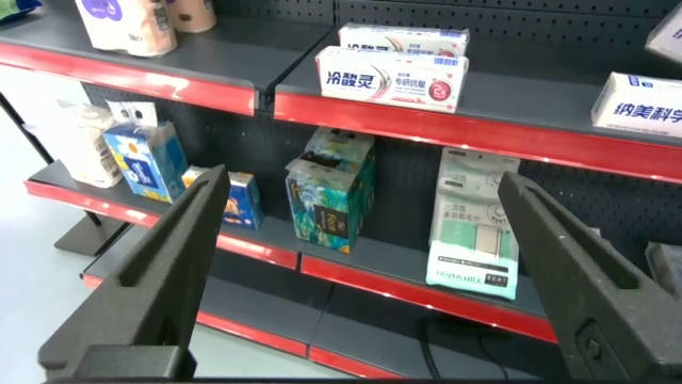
The breadth of the white-and-blue box at (145, 147) is about 6.0in.
The physical width of the white toothpaste box at (399, 79) comes out to 2.5in.
In this photo, of the white pack at (637, 107) and the white-and-blue box at (145, 147), the more distant one is the white-and-blue box.
The overall length of the white toothpaste box at (399, 79) works out to 7.5in.
The distance between the lens and the white toothpaste box at (399, 79) is 17.8in.
